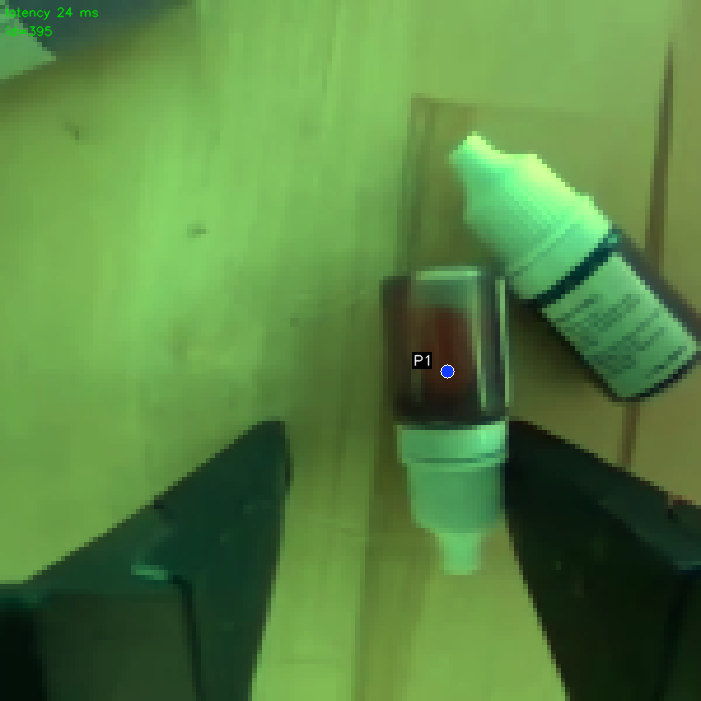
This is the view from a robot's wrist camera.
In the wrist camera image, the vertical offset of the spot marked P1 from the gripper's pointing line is 0.021 m up.
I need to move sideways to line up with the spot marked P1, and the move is 0.004 m to the right.
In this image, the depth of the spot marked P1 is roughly 0.091 m.
